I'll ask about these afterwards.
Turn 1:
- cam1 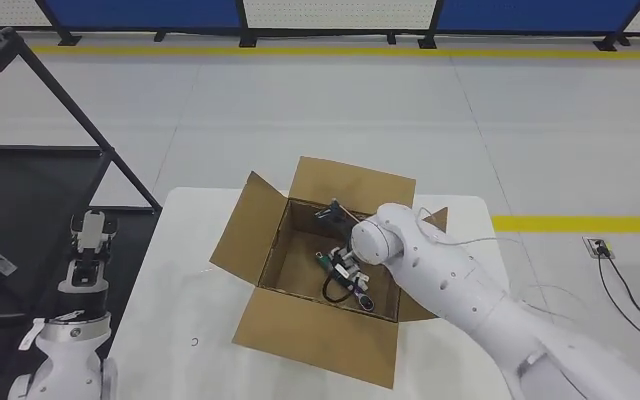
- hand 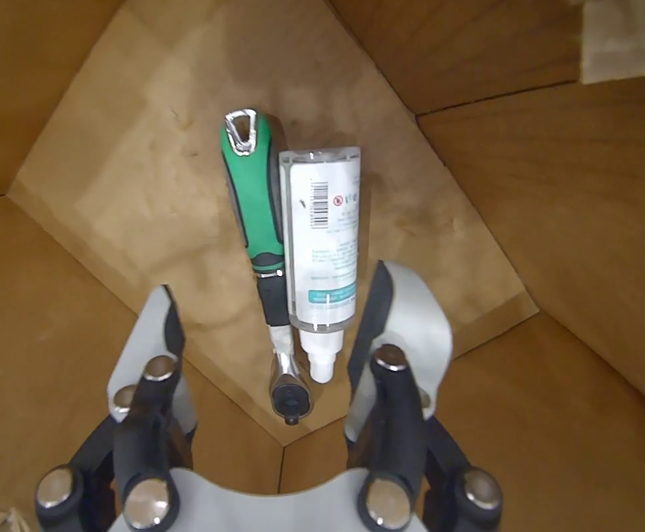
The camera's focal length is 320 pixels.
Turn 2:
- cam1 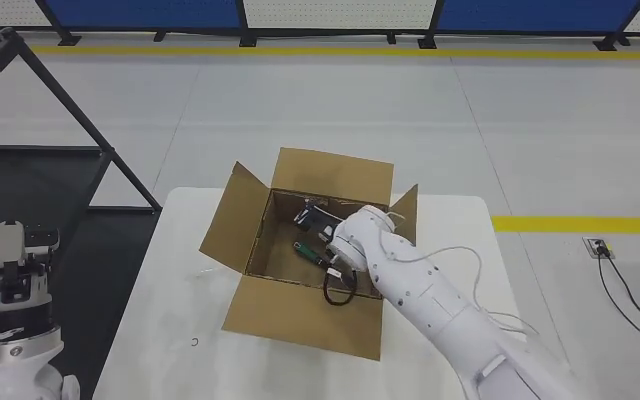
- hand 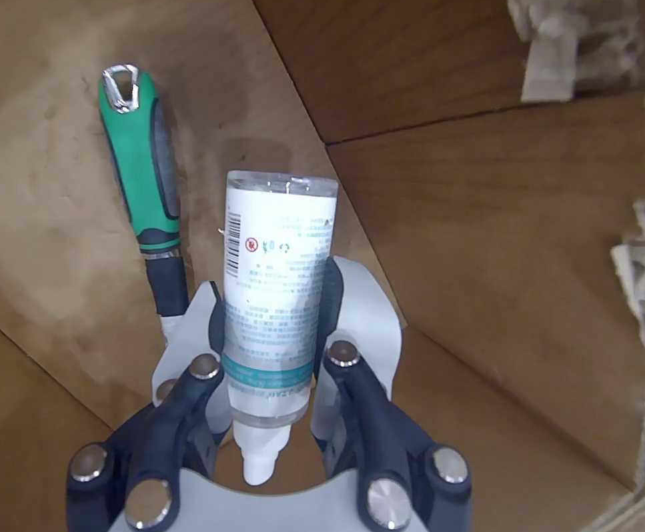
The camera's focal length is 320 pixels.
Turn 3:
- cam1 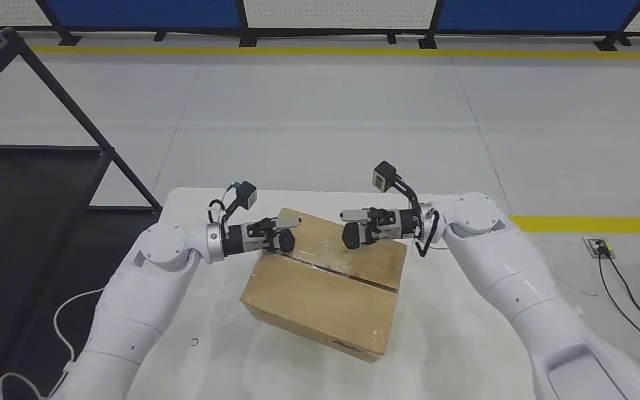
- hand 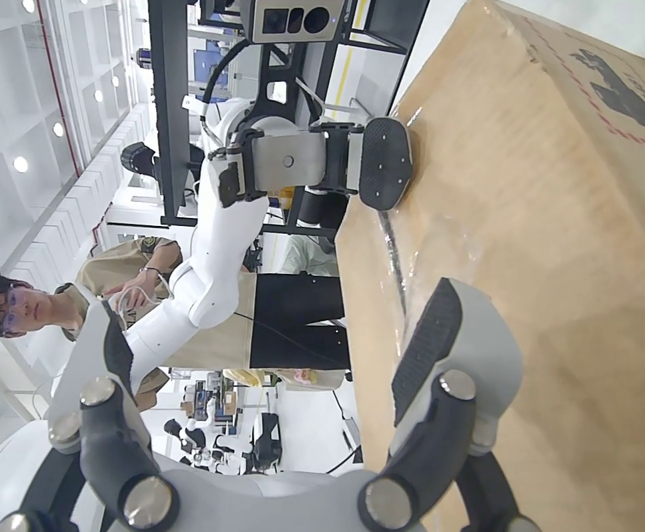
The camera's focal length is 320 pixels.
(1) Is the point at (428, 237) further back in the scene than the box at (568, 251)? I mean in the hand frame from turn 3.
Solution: Yes.
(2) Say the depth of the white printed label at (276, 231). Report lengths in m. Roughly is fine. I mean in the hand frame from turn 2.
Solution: Somewhere near 0.11 meters.
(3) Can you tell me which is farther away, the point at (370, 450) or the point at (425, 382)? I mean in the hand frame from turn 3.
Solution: The point at (370, 450) is the farther one.
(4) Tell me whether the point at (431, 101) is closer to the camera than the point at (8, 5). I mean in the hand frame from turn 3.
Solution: Yes.
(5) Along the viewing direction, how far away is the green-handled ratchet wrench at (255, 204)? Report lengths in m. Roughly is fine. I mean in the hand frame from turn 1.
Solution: Around 0.17 meters.
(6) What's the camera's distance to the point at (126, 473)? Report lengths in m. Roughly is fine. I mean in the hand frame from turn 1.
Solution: 0.06 meters, roughly.
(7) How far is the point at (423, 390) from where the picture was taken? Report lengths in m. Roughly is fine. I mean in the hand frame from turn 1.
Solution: Somewhere near 0.08 meters.
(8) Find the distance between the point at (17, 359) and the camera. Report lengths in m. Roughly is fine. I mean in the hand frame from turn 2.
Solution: Roughly 0.17 meters.
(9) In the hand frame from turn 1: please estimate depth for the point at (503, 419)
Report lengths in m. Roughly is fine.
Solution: The camera is 0.18 meters from the point at (503, 419).
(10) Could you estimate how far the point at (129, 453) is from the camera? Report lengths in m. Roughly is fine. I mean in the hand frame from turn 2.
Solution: Around 0.07 meters.
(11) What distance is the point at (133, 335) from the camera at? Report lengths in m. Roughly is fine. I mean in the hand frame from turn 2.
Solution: That's 0.19 meters.
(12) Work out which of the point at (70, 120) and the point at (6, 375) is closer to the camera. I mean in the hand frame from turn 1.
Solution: The point at (6, 375) is the nearer one.
